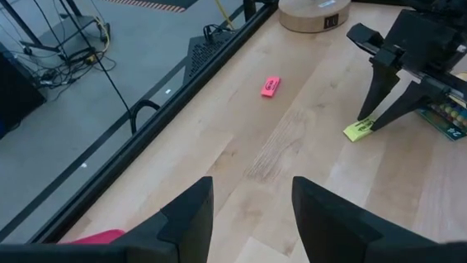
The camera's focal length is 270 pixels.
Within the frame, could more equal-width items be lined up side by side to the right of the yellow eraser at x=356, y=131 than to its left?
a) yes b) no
b)

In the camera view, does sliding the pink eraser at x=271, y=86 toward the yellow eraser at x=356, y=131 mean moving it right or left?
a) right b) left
a)

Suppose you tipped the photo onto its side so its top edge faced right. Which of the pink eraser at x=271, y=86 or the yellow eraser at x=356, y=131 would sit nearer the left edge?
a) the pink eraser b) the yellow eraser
b)

